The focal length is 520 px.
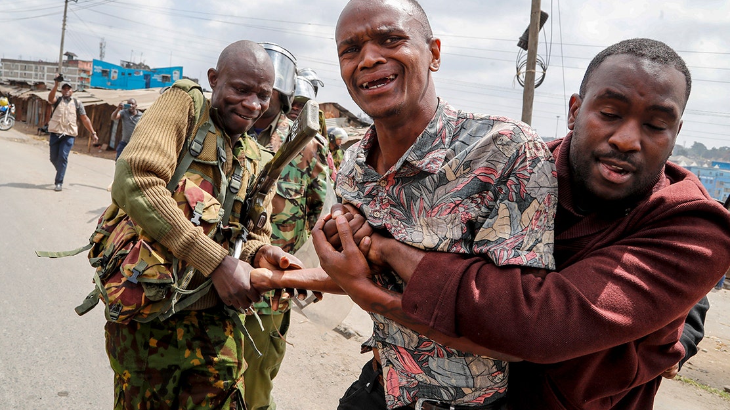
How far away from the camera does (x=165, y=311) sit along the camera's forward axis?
2.13m

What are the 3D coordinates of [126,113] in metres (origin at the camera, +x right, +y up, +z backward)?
(-4.74, 1.81, -10.19)

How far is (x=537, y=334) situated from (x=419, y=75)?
75 cm

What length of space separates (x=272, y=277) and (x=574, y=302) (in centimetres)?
128

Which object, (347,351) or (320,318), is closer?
(320,318)

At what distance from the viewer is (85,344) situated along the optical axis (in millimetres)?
3948

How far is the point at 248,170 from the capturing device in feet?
8.14

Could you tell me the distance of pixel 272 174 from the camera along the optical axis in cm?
243

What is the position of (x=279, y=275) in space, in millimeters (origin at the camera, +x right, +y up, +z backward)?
(-337, -280, -2045)

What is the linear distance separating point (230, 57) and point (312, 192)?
1.20 m

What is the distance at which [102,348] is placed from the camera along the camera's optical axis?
394 centimetres

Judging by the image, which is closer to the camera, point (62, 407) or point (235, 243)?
point (235, 243)

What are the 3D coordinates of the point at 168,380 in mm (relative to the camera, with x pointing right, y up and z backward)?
(-840, -752, -2206)

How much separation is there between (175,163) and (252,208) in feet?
1.66

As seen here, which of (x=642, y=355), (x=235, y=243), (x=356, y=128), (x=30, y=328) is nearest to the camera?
(x=642, y=355)

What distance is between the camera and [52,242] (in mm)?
6136

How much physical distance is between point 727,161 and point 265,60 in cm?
2093

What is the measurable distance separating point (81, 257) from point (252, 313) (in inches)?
177

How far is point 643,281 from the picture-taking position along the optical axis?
3.57ft

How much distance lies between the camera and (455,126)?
1443 mm

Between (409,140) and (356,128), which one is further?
(356,128)

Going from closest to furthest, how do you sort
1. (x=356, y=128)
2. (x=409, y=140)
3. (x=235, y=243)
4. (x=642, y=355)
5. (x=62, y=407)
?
(x=642, y=355) < (x=409, y=140) < (x=235, y=243) < (x=62, y=407) < (x=356, y=128)

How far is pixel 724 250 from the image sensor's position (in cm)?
111
